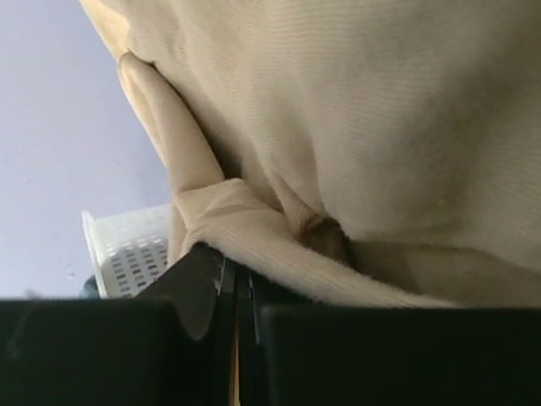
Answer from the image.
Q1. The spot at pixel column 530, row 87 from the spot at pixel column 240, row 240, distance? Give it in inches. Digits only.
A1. 2.4

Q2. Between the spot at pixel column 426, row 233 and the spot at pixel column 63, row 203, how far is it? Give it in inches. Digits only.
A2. 25.5

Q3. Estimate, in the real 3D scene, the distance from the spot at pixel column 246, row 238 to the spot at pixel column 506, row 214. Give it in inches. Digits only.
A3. 1.9

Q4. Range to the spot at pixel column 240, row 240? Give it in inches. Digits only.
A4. 4.2

